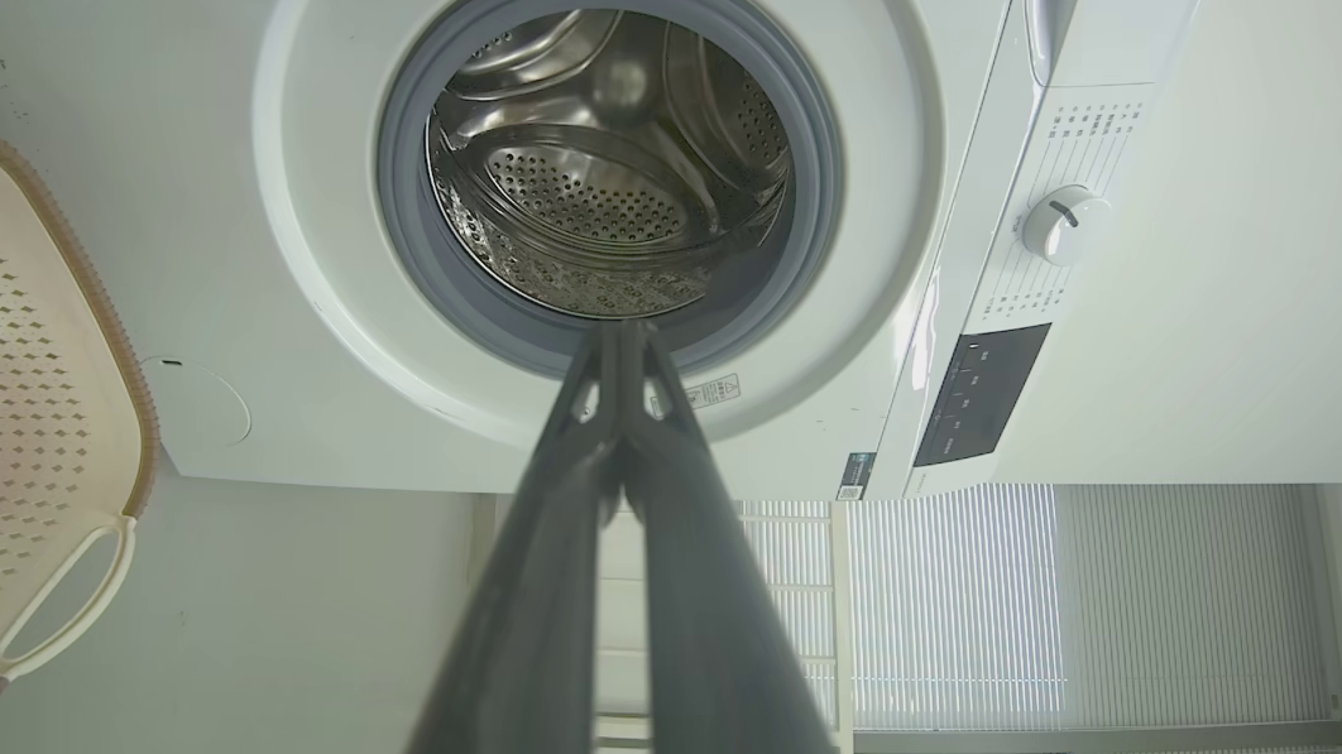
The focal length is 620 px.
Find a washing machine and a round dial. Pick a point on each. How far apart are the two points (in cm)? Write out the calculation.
Washing machine: pixel (550, 63), depth ≈ 77.4 cm
Round dial: pixel (1067, 221), depth ≈ 43.6 cm
Difference across the image ≈ 47.7 cm
Depth difference = 77.4 - 43.6 = 33.8 cm
Distance = √(difference across the image² + depth difference²) = √(47.7² + 33.8²) = 58.5 cm
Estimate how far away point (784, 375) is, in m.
0.544
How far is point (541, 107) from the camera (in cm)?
81.3
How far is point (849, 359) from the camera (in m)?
0.516
